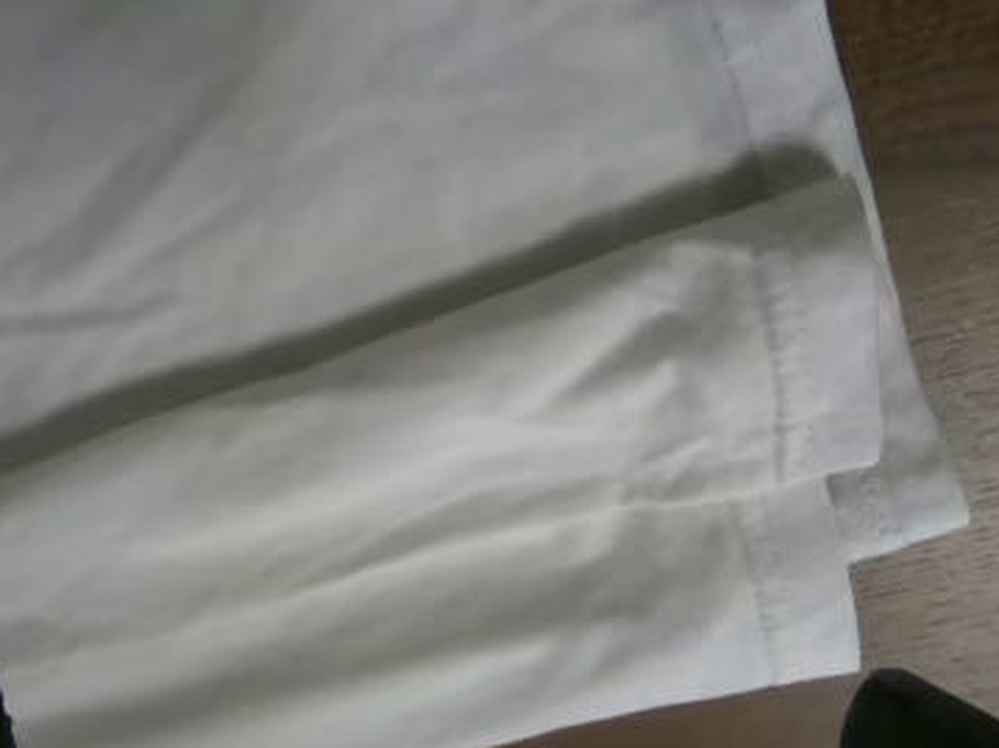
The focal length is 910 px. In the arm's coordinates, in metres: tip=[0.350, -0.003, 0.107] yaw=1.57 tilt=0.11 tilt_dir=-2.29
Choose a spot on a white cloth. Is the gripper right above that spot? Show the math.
White cloth: at (34, 148)
Spot straight below the gripper: (473, 359)
Offset right in the picture ≈ -0.096 m
Offset up in the picture ≈ 0.045 m
Picture right, in the arm's axes = (cos(yaw), sin(yaw)) = (cos(1.57), sin(1.57)) = (0.001, 1.000)
Picture up, in the arm's axes = (-sin(yaw), cos(yaw)) = (-1.000, 0.001)
Move = offset right × picture right + offset up × picture up = -0.096 × (0.001, 1.000) + 0.045 × (-1.000, 0.001) = (-0.045, -0.096) m
Goal = tip + move = (0.350, -0.003) + (-0.045, -0.096) = (0.305, -0.099) m
Length of the move = √((-0.045)² + (-0.096)²) = 0.106 m
Lined up (within 0.02 m)? 0.106 ≥ 0.02, so no
